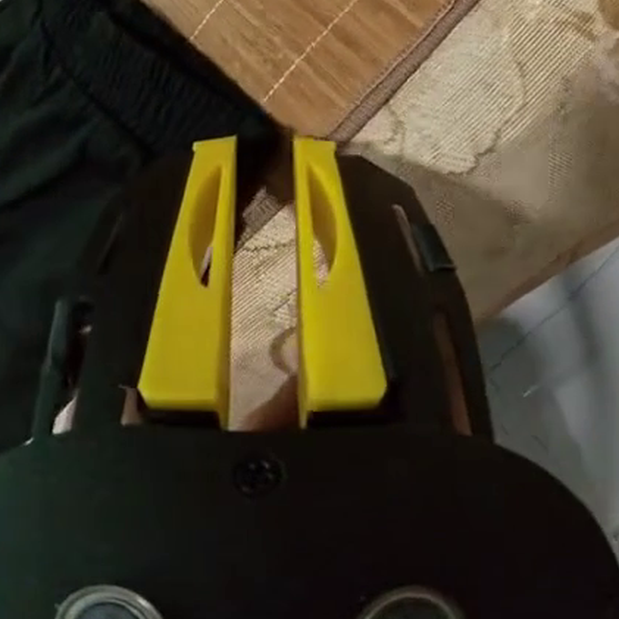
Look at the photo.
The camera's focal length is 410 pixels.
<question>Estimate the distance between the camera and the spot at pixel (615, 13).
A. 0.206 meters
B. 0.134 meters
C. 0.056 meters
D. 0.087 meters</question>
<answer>B. 0.134 meters</answer>
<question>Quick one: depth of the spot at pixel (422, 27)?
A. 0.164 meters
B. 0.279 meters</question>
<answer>A. 0.164 meters</answer>
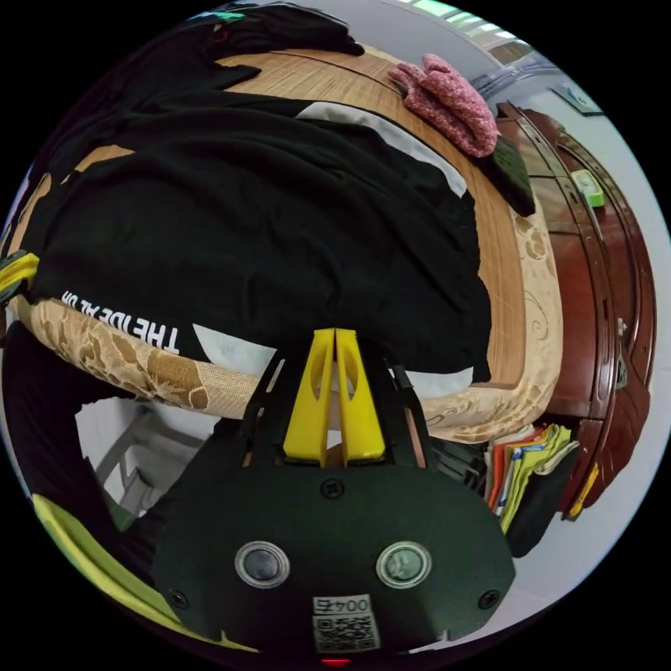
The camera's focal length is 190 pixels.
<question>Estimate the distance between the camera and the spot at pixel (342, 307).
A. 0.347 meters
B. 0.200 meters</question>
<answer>B. 0.200 meters</answer>
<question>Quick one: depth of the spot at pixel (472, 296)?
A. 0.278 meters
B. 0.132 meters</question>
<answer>A. 0.278 meters</answer>
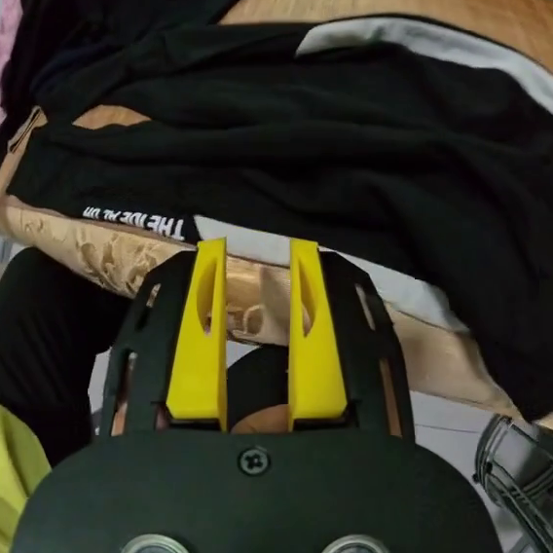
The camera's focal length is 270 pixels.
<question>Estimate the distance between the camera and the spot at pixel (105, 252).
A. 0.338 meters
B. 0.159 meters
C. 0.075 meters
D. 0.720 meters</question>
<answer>A. 0.338 meters</answer>
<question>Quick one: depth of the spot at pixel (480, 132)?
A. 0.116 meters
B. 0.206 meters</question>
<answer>B. 0.206 meters</answer>
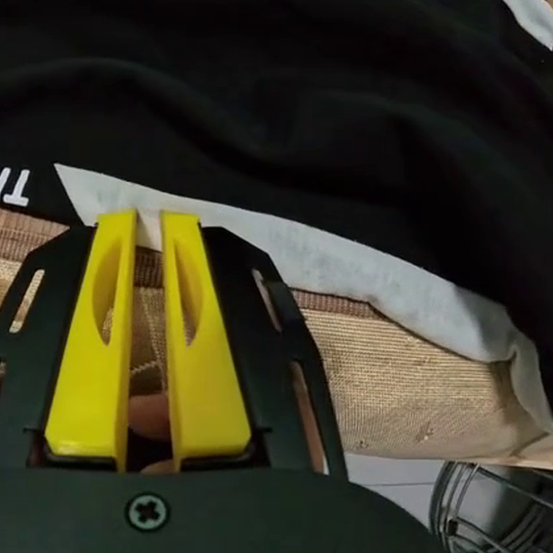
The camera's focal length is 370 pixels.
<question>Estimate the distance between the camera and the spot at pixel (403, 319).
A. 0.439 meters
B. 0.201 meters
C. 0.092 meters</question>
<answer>B. 0.201 meters</answer>
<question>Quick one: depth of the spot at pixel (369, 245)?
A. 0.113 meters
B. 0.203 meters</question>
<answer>B. 0.203 meters</answer>
